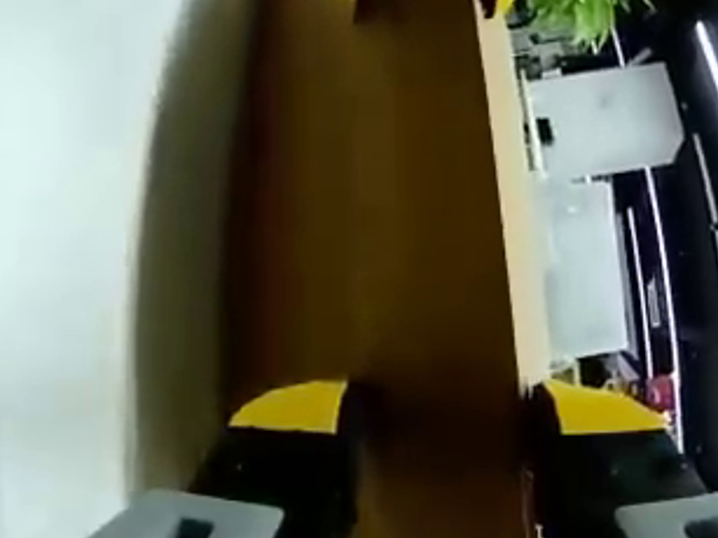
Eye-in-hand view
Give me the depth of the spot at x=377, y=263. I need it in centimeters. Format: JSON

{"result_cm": 12.2}

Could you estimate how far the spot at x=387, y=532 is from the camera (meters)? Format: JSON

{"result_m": 0.108}

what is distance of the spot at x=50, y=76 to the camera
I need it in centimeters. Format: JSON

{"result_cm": 10.5}

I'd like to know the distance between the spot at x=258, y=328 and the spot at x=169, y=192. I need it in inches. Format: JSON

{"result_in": 2.1}

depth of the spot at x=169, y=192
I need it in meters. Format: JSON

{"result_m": 0.150}

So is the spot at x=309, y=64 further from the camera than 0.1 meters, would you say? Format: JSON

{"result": true}

